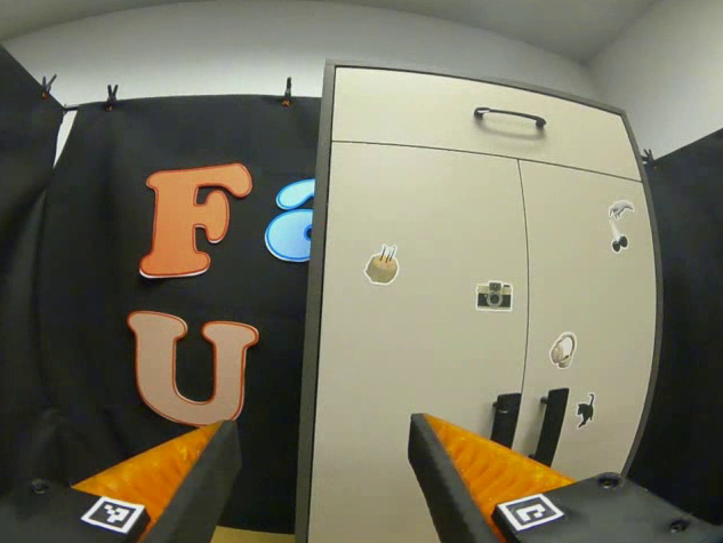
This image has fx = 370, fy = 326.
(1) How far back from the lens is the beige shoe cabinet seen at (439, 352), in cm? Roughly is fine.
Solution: roughly 42cm
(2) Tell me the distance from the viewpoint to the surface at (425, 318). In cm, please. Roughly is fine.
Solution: roughly 43cm
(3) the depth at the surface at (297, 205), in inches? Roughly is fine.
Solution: roughly 31in
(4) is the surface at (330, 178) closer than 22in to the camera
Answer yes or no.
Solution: yes
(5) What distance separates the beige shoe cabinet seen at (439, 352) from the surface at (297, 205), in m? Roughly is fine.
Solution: roughly 0.50m
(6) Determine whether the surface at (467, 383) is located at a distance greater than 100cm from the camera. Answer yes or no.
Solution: no
